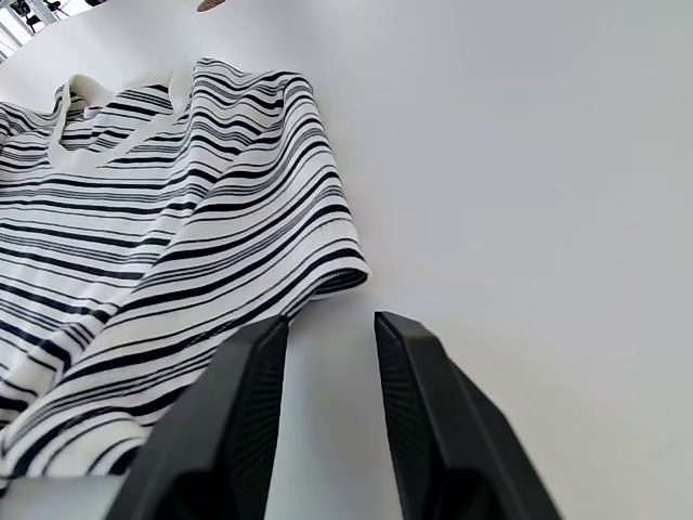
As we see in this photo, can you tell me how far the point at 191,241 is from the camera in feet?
0.432

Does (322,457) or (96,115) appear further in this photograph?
(96,115)

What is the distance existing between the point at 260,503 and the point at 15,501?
114 millimetres

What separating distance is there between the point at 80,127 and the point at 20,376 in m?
0.198

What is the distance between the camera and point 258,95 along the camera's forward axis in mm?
187

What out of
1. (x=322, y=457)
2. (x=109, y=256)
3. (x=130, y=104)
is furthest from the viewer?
(x=130, y=104)

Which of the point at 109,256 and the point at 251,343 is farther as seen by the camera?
the point at 109,256

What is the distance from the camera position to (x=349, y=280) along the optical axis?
0.359 feet

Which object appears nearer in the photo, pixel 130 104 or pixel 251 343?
pixel 251 343

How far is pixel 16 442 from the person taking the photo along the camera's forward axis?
0.094 m

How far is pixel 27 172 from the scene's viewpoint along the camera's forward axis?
23.2cm

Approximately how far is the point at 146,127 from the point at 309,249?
167mm

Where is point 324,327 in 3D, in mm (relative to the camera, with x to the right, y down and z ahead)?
(-7, 15, 110)

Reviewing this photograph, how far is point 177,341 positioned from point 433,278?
0.294ft

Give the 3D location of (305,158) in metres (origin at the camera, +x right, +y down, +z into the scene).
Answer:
(-0.017, -0.056, 0.147)

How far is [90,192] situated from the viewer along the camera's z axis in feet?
0.610

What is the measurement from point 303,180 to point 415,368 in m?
0.100

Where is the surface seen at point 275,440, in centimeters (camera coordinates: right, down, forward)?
(-1.7, 3.9, 8.2)

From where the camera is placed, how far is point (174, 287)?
0.122 metres

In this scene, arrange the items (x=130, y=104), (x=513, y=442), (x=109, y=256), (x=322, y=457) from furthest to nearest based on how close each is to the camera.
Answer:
(x=130, y=104)
(x=109, y=256)
(x=322, y=457)
(x=513, y=442)

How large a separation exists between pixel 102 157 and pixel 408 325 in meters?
0.219

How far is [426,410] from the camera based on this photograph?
0.060 meters

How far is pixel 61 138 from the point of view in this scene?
23.2 centimetres
